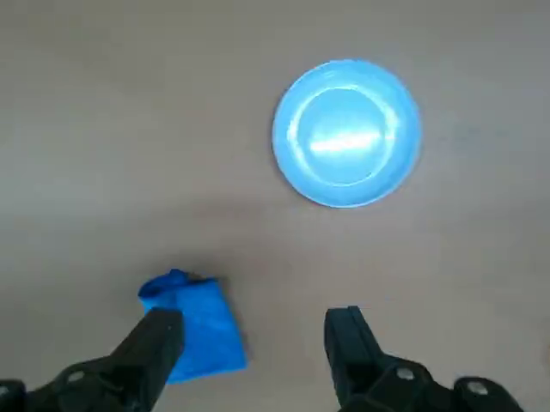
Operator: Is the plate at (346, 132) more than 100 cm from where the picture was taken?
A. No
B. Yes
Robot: A. No
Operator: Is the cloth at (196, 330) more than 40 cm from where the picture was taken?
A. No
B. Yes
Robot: B. Yes
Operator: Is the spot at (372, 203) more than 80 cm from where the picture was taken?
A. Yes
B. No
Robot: B. No
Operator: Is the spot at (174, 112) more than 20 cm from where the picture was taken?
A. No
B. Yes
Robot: B. Yes
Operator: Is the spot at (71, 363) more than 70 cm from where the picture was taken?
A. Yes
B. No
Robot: B. No
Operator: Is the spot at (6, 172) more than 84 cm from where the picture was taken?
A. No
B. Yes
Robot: A. No
